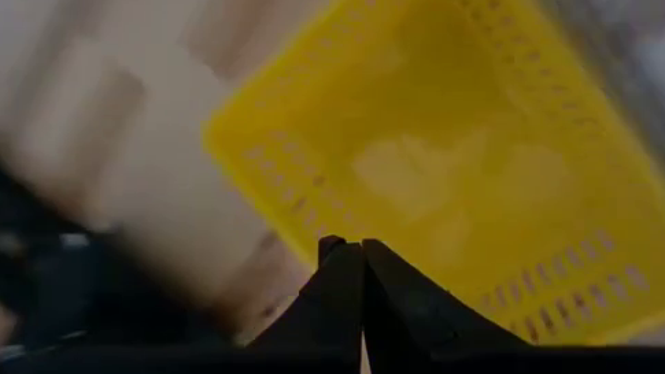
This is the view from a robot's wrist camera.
direct distance the yellow basket at (472, 195)–the point at (486, 213) - 1.1 centimeters
distance between the point at (136, 326) and the point at (645, 132) - 27.3 centimeters
the yellow basket at (472, 195) distance from viewpoint - 21.1 centimeters
distance camera to the point at (62, 180) - 24.8 centimeters
distance from the point at (117, 270) to the point at (62, 180) - 6.1 centimeters
the point at (117, 270) or the point at (486, 213) in front - The point at (486, 213)
range to the point at (391, 232) - 22.2 centimeters
